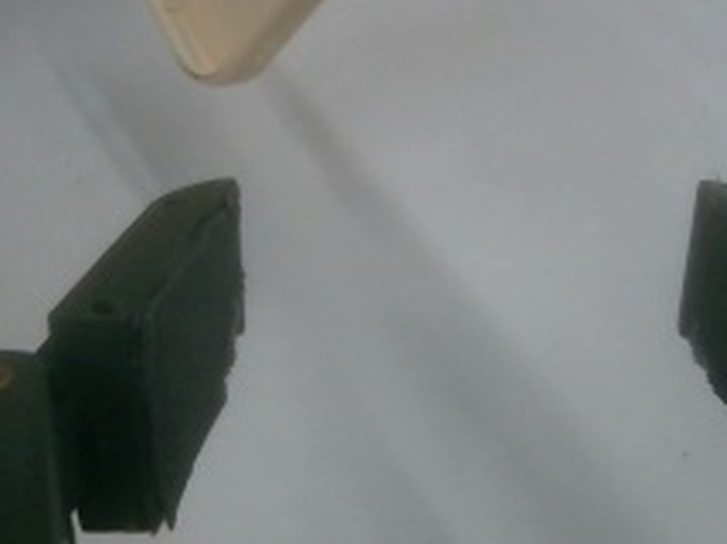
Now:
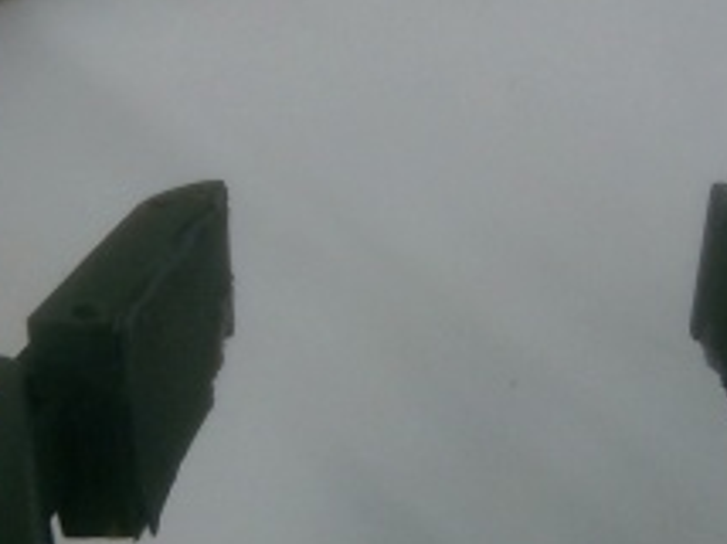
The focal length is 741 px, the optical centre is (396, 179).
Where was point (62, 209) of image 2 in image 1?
[217, 155]
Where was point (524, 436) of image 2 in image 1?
[696, 520]
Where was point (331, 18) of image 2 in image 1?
out of view
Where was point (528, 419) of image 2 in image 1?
[701, 501]
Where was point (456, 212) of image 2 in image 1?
[636, 244]
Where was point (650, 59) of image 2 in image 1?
out of view
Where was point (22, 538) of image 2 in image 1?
on the gripper
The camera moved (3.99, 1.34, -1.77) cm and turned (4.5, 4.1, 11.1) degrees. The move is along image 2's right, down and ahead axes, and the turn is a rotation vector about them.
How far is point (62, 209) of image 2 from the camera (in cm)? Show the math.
Same point in image 1: (217, 155)
Lens distortion: small
Without the rotation = (217, 155) rotated by (-4.5, -4.1, -11.1) degrees = (164, 254)
Parallax in x = 164 − 62 = 102 px
Pixels from centre = 164 − 396 = -232 px
Depth = (focal length × move right − pixels from centre × move ahead) / parallax = (741 × 3.99 − (-232) × (-1.77)) / 102 = (2956.59 − 410.64) / 102 = 2545.95 / 102 = 25.0 cm
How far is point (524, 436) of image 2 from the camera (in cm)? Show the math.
Same point in image 1: (696, 520)
Lens distortion: small
Without the rotation = (696, 520) rotated by (-4.5, -4.1, -11.1) degrees = (711, 521)
Parallax in x = 711 − 524 = 187 px
Pixels from centre = 711 − 396 = 315 px
Depth = (focal length × move right − pixels from centre × move ahead) / parallax = (741 × 3.99 − 315 × (-1.77)) / 187 = (2956.59 − (-557.55)) / 187 = 3514.14 / 187 = 18.8 cm
